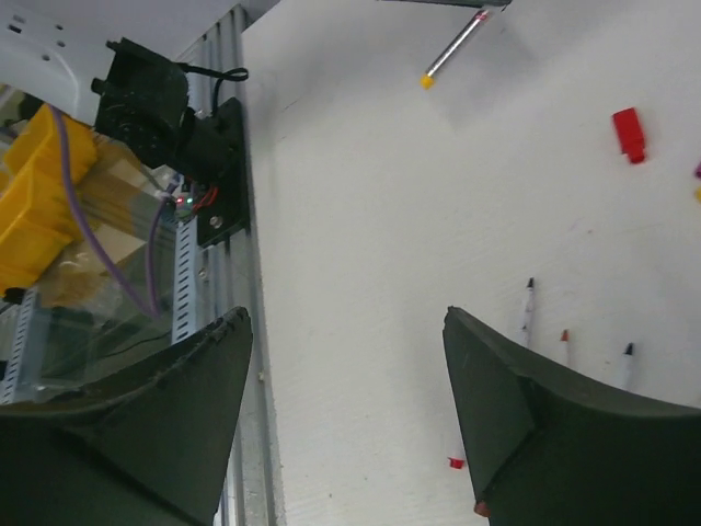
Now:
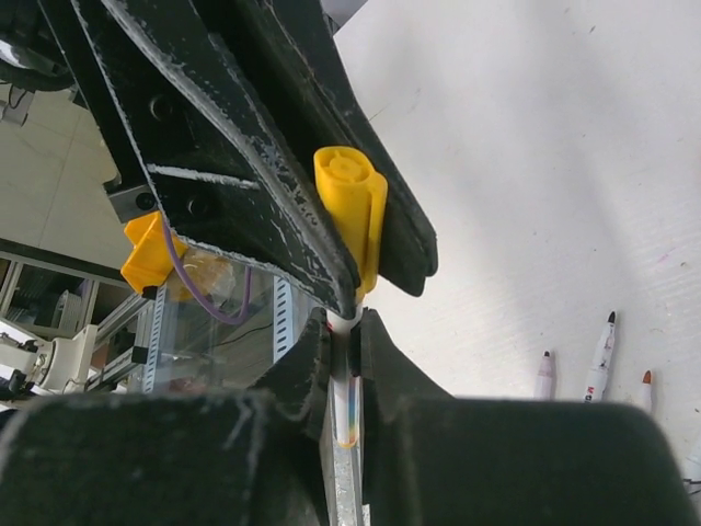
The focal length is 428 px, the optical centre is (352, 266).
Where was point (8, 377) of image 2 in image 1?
out of view
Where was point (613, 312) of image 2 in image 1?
[532, 278]
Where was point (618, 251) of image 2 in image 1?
[533, 223]
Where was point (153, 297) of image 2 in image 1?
[19, 301]
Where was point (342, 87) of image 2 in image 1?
moved
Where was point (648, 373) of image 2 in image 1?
[565, 331]
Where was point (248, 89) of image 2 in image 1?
moved
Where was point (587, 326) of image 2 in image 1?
[508, 293]
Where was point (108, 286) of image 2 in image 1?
out of view
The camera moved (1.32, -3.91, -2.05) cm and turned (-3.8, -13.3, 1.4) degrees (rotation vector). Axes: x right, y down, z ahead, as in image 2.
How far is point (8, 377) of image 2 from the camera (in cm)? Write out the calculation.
Same point in image 1: out of view, so can't triangulate
Depth ~ 86.8 cm
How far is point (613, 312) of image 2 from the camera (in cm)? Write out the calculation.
Same point in image 1: (532, 278)
Lens distortion: small
With the camera's turn undone = (532, 278) rotated by (3.8, 13.3, -1.4) degrees = (664, 243)
Disparity in y = 243 - 312 = -69 px
Pixels from centre = 243 - 266 = -23 px
Depth = (focal length * move down - pixels from centre * move ahead) / disparity = (428 * (-3.91) - (-23) * (-2.05)) / (-69) = (-1673.48 - 47.15) / (-69) = -1720.63 / (-69) = 24.9 cm
